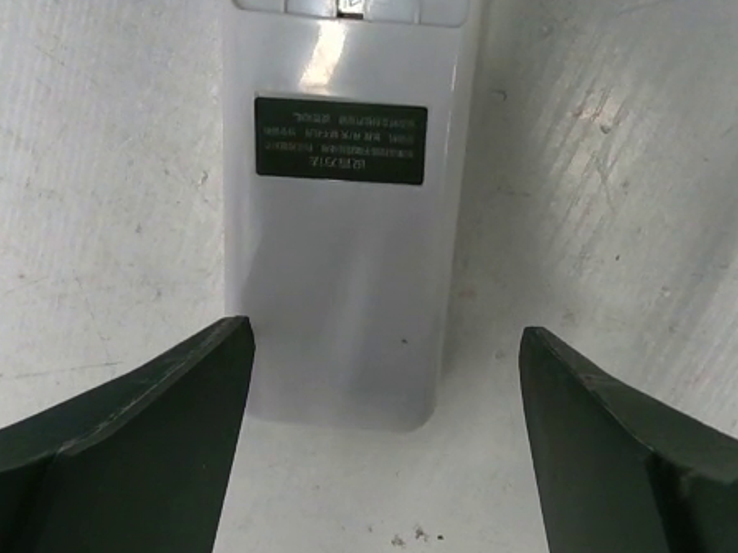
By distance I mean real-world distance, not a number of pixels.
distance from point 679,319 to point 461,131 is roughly 7.8 centimetres
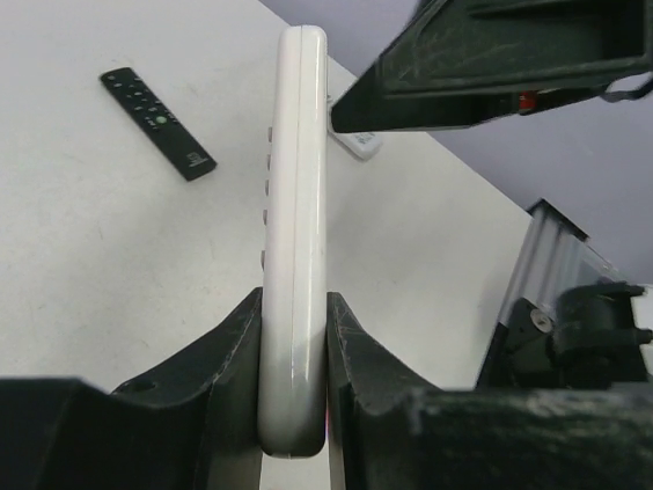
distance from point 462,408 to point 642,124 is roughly 67.6 centimetres
